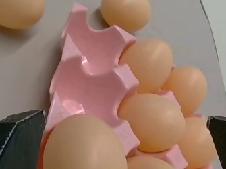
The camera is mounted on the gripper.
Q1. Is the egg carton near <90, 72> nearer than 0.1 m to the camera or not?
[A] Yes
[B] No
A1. B

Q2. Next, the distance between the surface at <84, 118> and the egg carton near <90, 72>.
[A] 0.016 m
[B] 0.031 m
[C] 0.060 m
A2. C

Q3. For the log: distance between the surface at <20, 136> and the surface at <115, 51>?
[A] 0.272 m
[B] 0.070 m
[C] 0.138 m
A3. C

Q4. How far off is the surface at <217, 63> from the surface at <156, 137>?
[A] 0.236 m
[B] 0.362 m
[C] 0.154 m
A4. A

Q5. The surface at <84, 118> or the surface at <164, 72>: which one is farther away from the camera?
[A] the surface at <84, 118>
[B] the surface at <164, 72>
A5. B

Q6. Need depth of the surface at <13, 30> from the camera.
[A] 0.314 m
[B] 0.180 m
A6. B

